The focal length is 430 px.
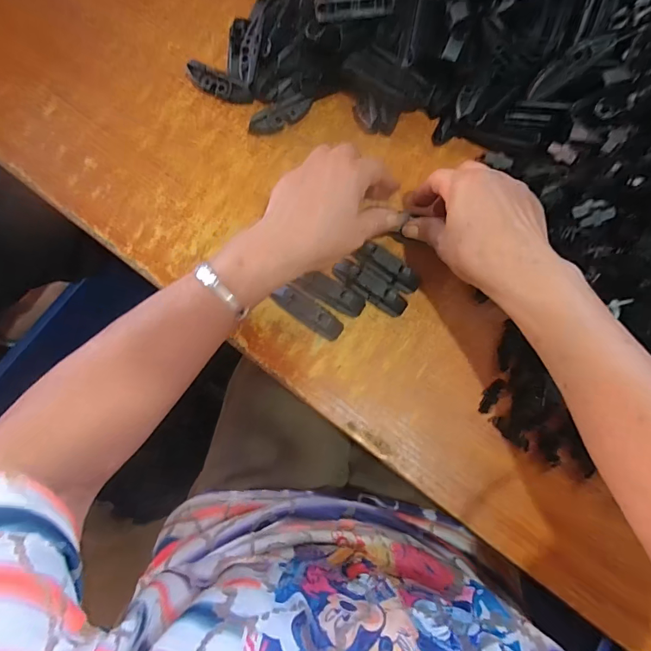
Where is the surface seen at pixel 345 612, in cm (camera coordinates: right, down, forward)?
(1.1, 17.3, 26.4)

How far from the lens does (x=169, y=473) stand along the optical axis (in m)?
0.886

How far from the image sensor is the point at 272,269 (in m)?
0.290

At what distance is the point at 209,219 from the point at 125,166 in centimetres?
10.1

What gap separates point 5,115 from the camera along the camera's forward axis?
0.406 m

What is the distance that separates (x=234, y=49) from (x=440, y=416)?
404 millimetres

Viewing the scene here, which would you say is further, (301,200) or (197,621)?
(301,200)

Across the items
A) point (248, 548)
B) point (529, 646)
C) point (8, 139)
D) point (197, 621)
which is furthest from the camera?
point (8, 139)

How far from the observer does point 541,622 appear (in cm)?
40.1

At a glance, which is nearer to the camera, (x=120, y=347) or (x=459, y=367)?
(x=120, y=347)

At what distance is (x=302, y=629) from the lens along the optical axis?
0.249 m

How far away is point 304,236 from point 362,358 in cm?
13.4

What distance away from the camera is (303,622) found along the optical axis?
0.828ft

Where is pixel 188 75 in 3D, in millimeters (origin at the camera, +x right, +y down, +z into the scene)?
(-140, -255, 418)

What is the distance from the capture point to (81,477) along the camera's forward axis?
0.253m

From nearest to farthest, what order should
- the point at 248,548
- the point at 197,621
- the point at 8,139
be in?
the point at 197,621 < the point at 248,548 < the point at 8,139

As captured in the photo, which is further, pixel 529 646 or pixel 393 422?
pixel 393 422

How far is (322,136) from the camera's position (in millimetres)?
421

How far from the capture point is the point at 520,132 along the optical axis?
406 millimetres

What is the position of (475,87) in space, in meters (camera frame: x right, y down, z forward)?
(0.139, -0.223, 0.396)

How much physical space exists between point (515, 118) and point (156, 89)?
0.356 m

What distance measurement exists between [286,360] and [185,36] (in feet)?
1.182

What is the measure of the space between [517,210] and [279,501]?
1.069ft
